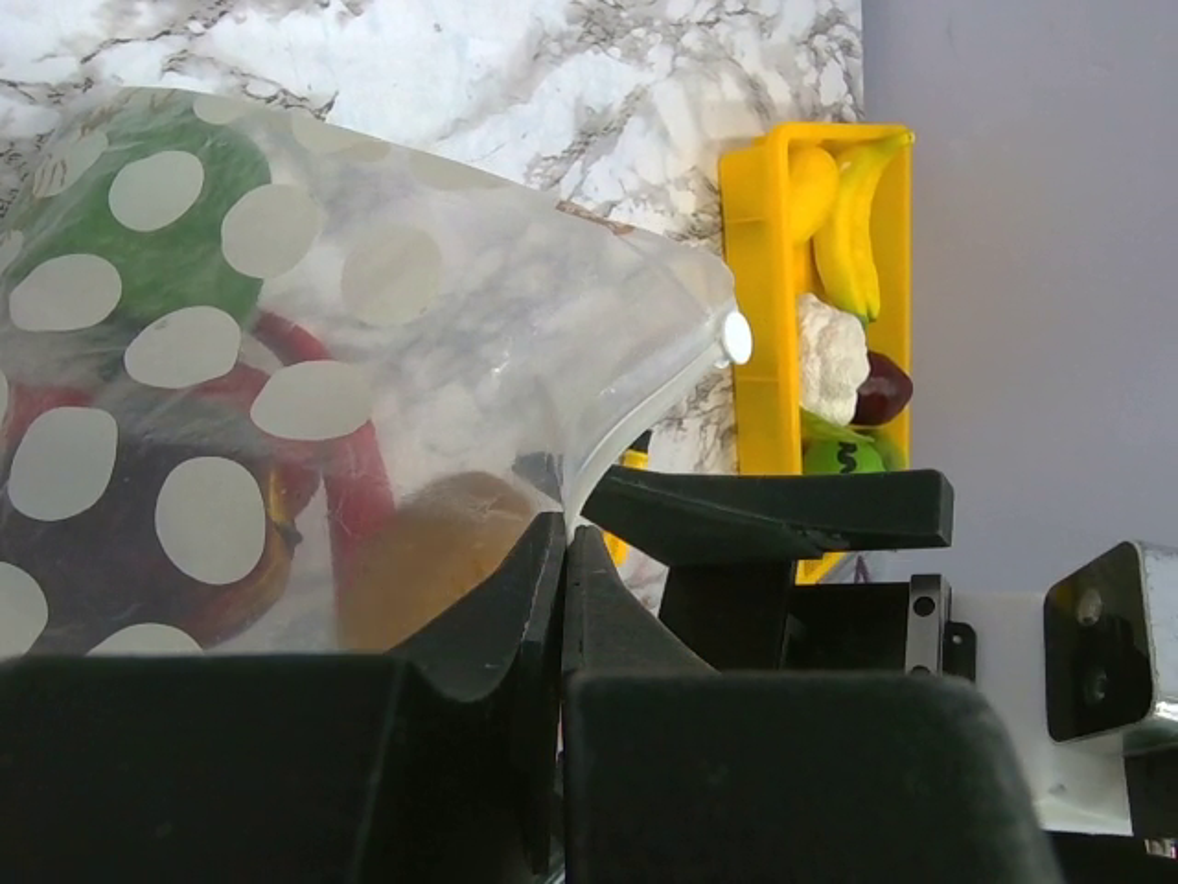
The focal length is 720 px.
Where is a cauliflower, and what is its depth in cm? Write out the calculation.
Position in the image: (832, 339)
Edge pixels: (832, 309), (837, 423)
Apparent size = √((837 − 832)² + (423 − 309)²) = 114 px
Real size ≈ 9.2 cm
Depth = focal length × real size / apparent size = 720 × 9.2 / 114 = 58.1 cm
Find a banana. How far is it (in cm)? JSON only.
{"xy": [843, 258], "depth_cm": 65.4}
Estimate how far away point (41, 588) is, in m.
0.17
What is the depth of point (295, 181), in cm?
21.1
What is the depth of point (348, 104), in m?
0.34
